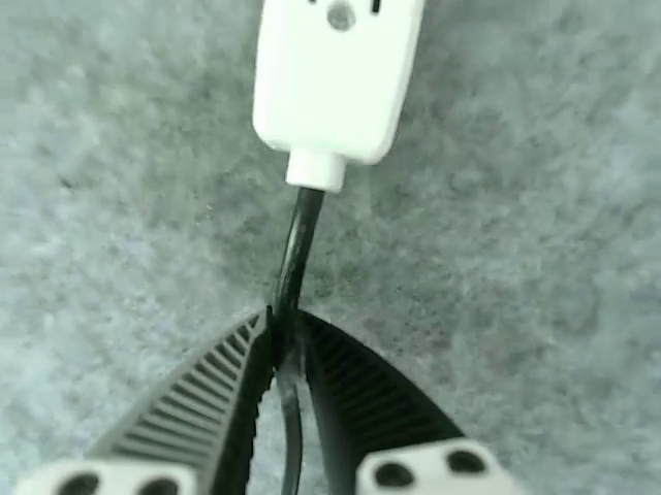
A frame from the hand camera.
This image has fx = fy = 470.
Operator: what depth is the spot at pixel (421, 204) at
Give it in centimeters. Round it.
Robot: 12cm
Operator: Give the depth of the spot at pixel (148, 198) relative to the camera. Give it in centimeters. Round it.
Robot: 12cm
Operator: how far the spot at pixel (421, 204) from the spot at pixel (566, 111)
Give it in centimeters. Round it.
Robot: 4cm
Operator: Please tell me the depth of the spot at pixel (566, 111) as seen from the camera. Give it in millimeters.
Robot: 116mm
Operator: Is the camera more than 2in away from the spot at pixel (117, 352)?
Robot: yes
